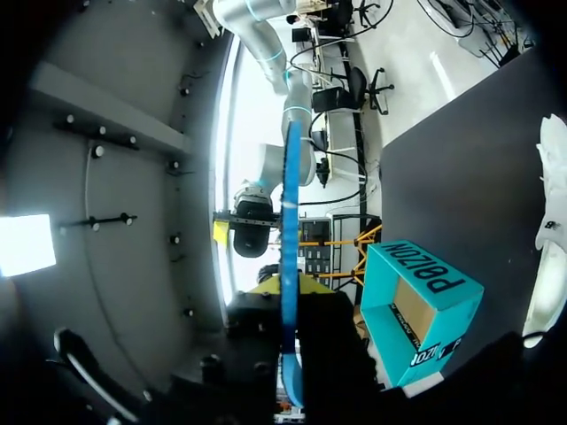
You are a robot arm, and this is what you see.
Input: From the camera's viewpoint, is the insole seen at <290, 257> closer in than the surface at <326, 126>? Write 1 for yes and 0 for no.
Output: 1
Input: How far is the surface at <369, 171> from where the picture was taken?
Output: 282.0 centimeters
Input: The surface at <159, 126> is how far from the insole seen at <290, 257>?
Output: 305.4 centimeters
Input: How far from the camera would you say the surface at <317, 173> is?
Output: 274.1 centimeters
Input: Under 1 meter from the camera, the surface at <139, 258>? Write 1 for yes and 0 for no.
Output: 0
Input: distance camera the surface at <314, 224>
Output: 274.2 centimeters
